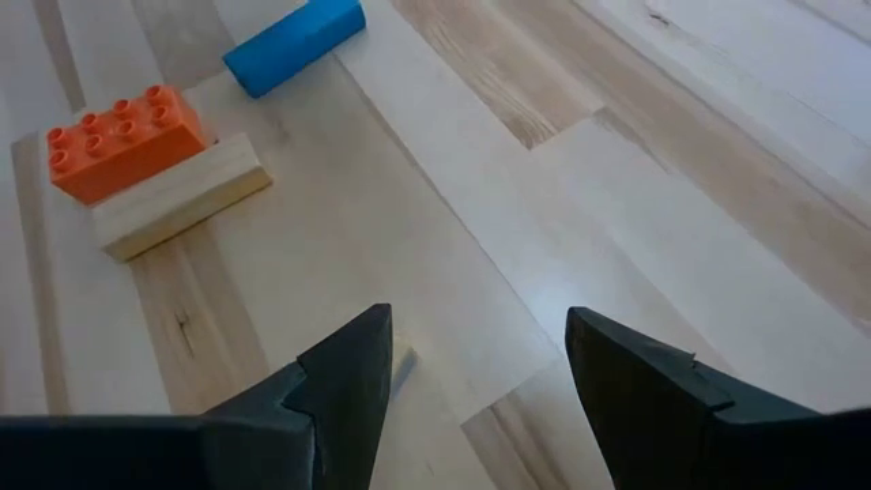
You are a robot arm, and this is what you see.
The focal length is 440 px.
> Judging by the image, how wide do you think the tan bar is? A rough figure will do.
approx. 27 mm
> What's the distance between the orange studded brick at (123, 136) and the tan bar at (178, 198)? A rough figure will do.
approx. 44 mm
> how long is the tan bar actually, not in the image
A rough figure will do.
approx. 76 mm
